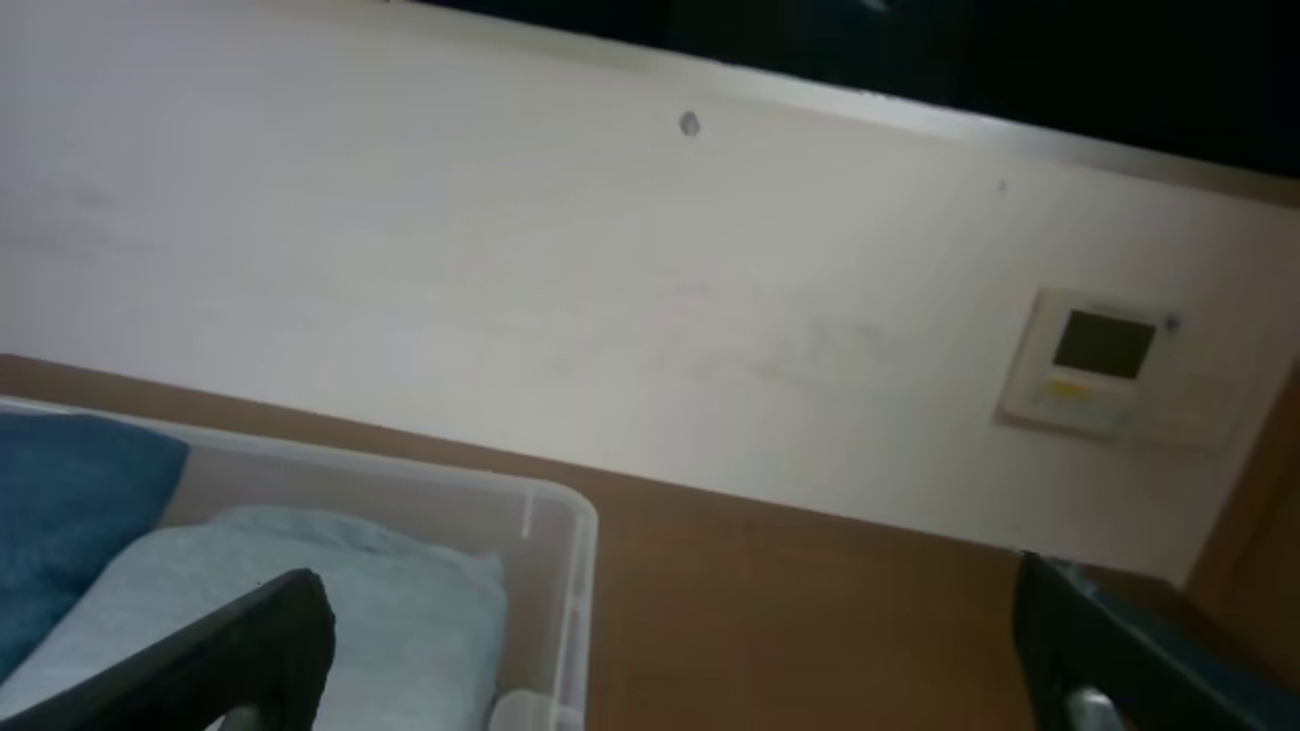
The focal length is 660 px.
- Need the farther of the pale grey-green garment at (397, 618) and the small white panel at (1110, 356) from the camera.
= small white panel
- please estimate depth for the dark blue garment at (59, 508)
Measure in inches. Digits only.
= 9.5
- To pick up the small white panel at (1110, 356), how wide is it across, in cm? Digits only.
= 12.7
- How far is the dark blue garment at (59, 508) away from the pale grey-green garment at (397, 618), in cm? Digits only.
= 13.1
